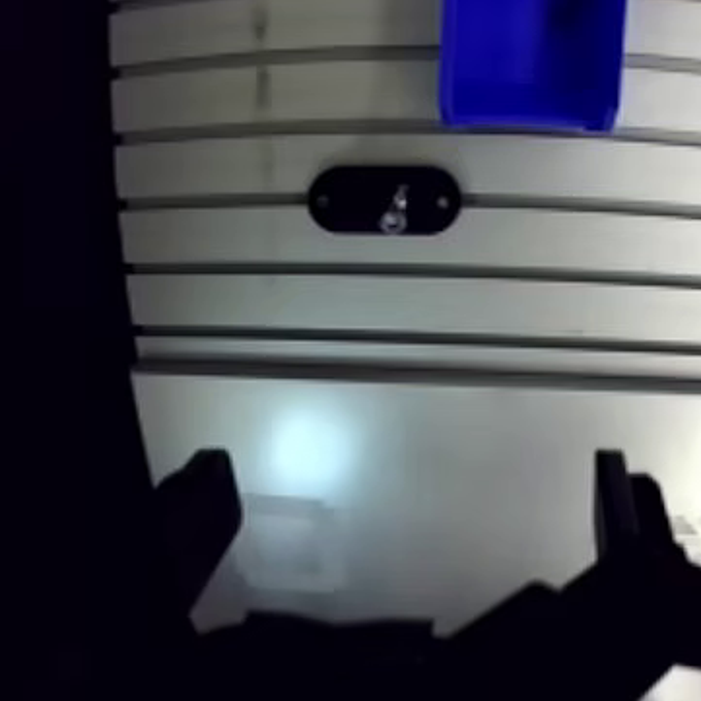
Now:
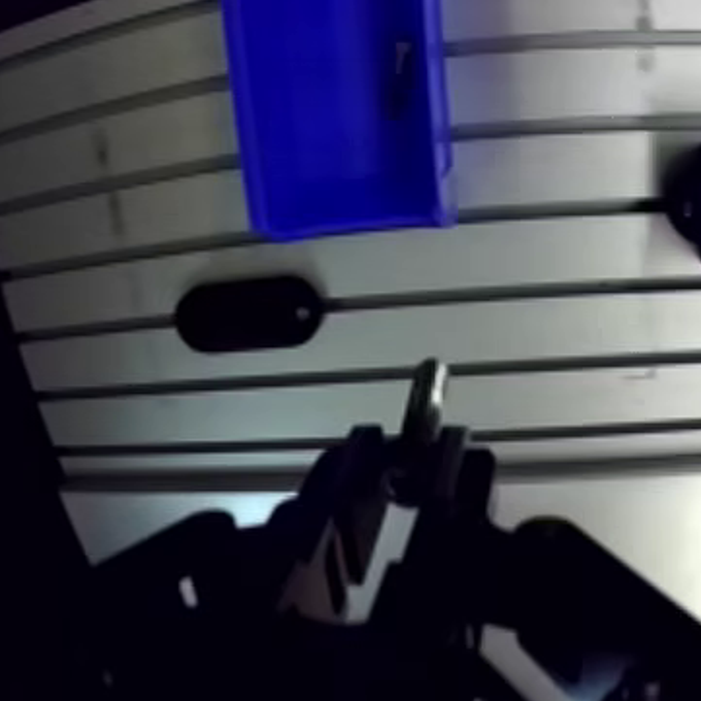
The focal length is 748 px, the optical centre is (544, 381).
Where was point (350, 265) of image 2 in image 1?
[493, 163]
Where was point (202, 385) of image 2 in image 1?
[316, 269]
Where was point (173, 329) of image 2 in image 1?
[303, 207]
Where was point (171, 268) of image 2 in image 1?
[311, 147]
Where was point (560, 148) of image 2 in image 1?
[698, 86]
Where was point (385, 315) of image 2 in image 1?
[518, 215]
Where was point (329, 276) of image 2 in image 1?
[471, 172]
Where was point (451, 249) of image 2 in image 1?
[590, 161]
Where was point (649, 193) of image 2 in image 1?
out of view
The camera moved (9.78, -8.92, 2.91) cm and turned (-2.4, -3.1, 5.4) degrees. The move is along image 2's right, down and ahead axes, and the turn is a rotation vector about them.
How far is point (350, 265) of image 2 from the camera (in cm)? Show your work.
Same point in image 1: (493, 163)
Lens distortion: too large to triangulate
Depth by eye ≈ 44.5 cm
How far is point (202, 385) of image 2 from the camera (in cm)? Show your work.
Same point in image 1: (316, 269)
Lens distortion: too large to triangulate
Depth by eye ≈ 48.5 cm
